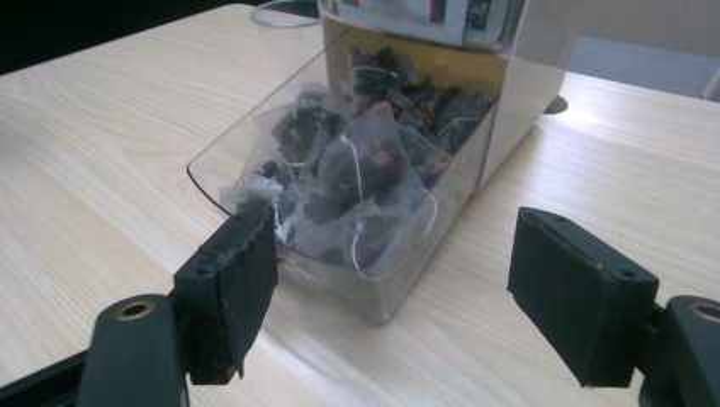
The drawer located at (x=374, y=280) and point (x=36, y=148) sit about 35.2 centimeters from each other.
Between the drawer located at (x=374, y=280) and point (x=593, y=353), the more distant from the lens is the drawer located at (x=374, y=280).
The camera is separated from point (x=652, y=287) by 6.4 centimeters.
In the depth comparison of point (x=562, y=329) and point (x=714, y=195), the closer one is point (x=562, y=329).
Looking through the camera, point (x=36, y=148) is about 32.7 centimeters away.
Measured in 3D, the distance from point (x=652, y=287) to point (x=714, y=195) is 26.1 centimeters.
Between point (x=562, y=202) and point (x=72, y=63), the more distant from the lens is point (x=72, y=63).
